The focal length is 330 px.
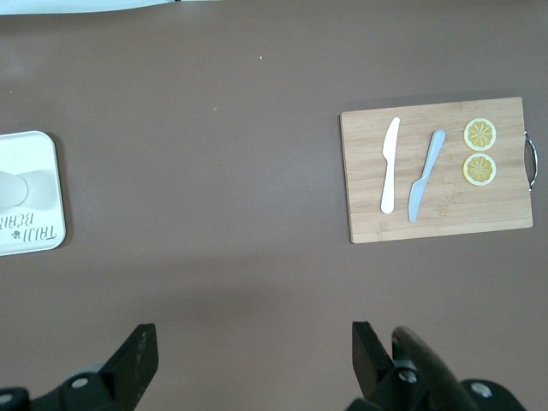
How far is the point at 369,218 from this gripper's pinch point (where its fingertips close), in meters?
0.47

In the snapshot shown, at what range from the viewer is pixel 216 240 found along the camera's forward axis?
611 mm

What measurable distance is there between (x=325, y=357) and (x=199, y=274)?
0.28 m

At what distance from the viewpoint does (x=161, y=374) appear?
0.61 metres

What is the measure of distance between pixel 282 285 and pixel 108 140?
1.378ft

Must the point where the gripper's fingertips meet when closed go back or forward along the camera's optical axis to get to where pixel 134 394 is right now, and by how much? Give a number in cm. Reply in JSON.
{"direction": "back", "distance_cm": 3.9}

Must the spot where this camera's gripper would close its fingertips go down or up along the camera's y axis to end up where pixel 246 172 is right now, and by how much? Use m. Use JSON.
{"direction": "up", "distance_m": 0.123}

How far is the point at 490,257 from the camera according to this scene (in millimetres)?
607

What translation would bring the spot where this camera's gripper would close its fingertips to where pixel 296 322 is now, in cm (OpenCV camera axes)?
(4.9, 15.3, 44.6)

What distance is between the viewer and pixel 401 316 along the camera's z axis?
0.61 m

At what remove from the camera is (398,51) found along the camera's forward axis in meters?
0.61

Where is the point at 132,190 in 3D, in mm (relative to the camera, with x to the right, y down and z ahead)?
(-267, -30, 613)

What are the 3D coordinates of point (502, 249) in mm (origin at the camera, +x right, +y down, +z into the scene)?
(418, 79, 607)

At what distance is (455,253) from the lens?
1.993 ft

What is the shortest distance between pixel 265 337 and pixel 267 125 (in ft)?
1.29

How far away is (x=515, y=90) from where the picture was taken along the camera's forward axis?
0.61 meters

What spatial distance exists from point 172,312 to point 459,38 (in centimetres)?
73.6

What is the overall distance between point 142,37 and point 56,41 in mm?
163

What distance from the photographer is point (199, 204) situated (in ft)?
2.01

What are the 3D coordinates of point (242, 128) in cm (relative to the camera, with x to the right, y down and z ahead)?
(-6.1, -14.6, 61.2)

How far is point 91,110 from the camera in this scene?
614 mm

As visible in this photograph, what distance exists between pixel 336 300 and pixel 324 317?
0.04 metres
